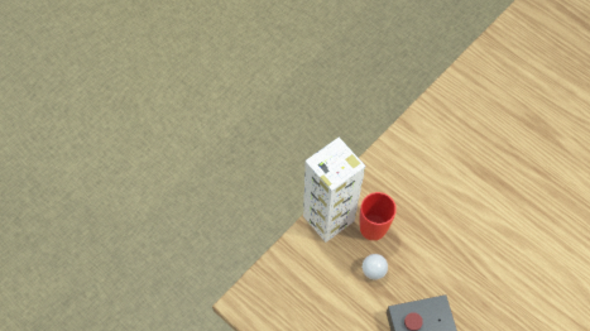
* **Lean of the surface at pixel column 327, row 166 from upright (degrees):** 90
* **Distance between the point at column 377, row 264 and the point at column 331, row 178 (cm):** 18.9
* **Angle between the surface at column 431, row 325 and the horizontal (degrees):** 1
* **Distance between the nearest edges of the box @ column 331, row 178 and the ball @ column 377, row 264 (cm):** 6.4
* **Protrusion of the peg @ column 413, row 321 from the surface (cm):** 0.9
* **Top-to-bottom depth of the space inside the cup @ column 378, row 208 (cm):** 7.4
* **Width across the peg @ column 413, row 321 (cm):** 2.6
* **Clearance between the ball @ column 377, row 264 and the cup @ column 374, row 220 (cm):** 2.8
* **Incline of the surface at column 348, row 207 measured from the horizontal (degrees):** 90
